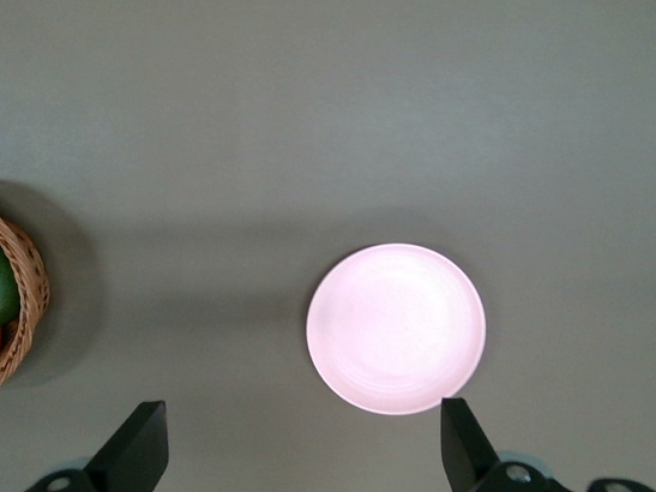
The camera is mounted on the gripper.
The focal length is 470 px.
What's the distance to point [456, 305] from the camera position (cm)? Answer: 52.2 cm.
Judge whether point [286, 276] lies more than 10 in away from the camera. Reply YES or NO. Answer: YES.
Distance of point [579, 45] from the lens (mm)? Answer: 482 mm.
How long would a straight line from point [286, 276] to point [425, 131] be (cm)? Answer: 22.4 cm.
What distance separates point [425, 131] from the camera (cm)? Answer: 50.3 cm.
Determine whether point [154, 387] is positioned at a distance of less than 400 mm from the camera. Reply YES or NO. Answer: NO.
